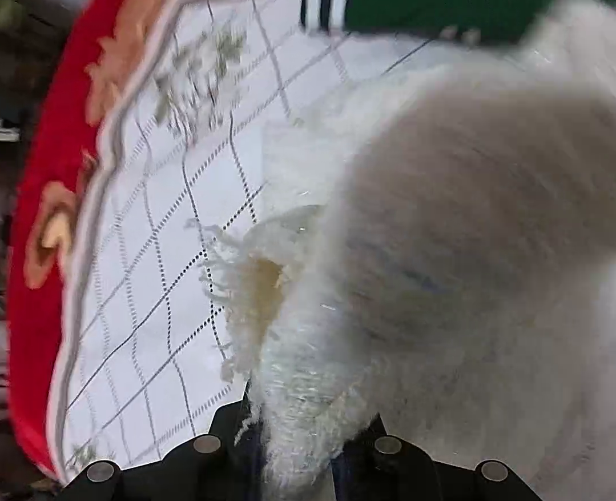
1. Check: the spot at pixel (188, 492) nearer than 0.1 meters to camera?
Yes
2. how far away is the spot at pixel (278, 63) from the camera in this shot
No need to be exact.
That's 0.24 meters.
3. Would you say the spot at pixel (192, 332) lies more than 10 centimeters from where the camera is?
Yes
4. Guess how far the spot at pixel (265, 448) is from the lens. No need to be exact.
0.08 meters.
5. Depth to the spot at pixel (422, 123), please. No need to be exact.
About 0.12 meters.
